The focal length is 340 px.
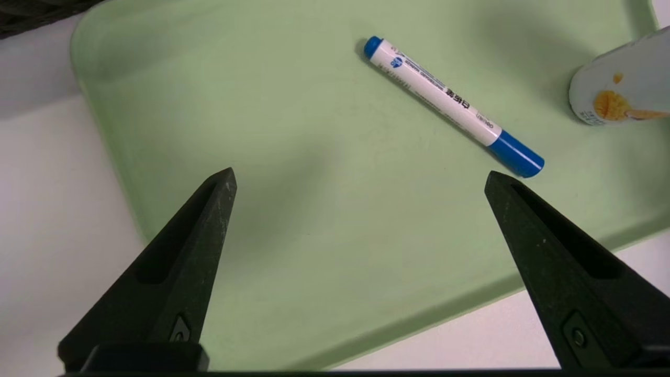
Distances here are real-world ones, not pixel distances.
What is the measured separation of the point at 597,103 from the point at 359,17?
170mm

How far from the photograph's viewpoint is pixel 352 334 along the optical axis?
0.772ft

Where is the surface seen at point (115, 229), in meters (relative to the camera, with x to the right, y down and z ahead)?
(-0.146, 0.026, 0.223)

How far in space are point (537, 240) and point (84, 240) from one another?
0.258 meters

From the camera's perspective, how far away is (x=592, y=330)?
0.073 meters

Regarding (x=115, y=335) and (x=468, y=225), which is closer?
(x=115, y=335)

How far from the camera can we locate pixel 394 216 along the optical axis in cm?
23.7

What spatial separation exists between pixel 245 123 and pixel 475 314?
0.697ft

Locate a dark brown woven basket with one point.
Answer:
(31, 13)

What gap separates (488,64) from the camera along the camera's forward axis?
24.1 centimetres

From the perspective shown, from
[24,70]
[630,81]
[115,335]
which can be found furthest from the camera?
[24,70]

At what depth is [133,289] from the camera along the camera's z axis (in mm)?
71

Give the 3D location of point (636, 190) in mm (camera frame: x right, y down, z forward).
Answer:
(228, 0, 252)

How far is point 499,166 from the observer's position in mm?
243

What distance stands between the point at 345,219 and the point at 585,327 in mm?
167

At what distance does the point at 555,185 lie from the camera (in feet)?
0.809

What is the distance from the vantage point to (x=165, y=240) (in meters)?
0.085

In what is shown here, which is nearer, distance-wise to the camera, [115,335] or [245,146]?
[115,335]
